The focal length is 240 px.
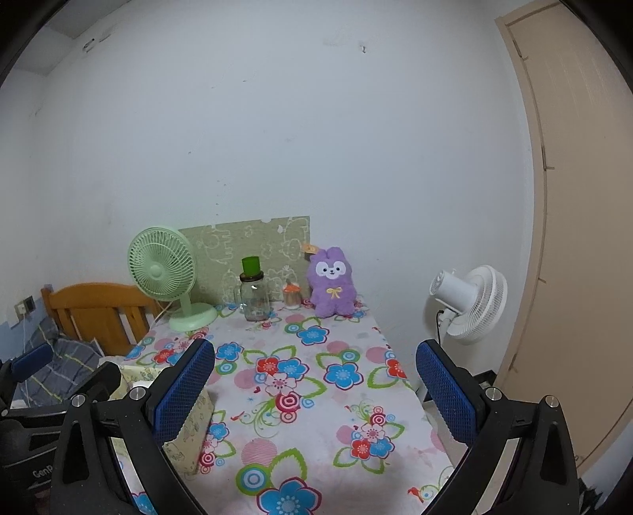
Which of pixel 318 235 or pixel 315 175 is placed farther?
pixel 318 235

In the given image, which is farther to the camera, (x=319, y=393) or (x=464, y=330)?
(x=464, y=330)

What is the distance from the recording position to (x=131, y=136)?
61.2cm

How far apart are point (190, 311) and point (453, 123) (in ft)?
3.803

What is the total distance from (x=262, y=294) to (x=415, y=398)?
1.640 feet

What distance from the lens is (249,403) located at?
0.402 m

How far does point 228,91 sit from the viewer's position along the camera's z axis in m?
0.613

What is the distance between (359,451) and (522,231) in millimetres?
1178

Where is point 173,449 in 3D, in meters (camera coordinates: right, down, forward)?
(-0.184, 0.231, 0.214)

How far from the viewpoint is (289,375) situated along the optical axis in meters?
0.479

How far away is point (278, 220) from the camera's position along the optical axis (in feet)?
2.538

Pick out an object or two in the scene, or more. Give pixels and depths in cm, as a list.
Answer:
- white fan (470, 303): 68.7 cm

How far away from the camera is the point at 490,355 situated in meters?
1.056

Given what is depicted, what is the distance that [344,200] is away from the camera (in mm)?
767

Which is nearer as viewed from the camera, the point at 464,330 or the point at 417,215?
the point at 464,330

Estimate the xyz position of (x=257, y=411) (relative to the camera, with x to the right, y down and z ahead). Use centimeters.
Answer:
(-10.3, 25.4, 38.2)

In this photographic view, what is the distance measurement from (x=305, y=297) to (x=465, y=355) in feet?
2.928

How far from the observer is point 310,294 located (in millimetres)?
851
